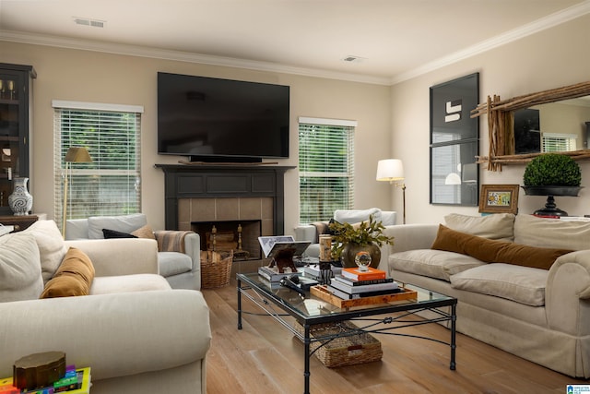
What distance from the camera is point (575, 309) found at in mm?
2275

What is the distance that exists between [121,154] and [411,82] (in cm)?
384

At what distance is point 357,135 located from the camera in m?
6.04

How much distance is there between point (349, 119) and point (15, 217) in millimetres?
4114

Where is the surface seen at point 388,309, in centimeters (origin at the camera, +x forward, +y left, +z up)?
(216, -47, -57)

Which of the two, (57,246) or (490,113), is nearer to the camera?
(57,246)

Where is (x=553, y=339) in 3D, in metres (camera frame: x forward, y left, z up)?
(2.37, -1.43, -0.78)

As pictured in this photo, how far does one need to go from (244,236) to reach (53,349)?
4.22 meters

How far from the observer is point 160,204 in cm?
493

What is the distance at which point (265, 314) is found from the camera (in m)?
3.45

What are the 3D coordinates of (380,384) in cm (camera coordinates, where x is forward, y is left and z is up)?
(222, -44, -97)

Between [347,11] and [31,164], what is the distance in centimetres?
348

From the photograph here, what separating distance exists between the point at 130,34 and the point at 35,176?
1768 millimetres

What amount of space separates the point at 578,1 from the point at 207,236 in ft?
14.5

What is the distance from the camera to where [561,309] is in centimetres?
234

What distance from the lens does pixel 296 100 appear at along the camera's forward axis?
5645 millimetres

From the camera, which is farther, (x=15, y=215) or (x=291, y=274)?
(x=15, y=215)

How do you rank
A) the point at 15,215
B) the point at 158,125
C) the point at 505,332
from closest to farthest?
the point at 505,332 → the point at 15,215 → the point at 158,125

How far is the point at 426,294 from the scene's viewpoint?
2451 mm

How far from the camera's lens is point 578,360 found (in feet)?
7.38

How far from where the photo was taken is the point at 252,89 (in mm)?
5277

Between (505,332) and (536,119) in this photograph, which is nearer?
(505,332)

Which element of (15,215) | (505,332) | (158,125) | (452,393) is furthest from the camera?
(158,125)
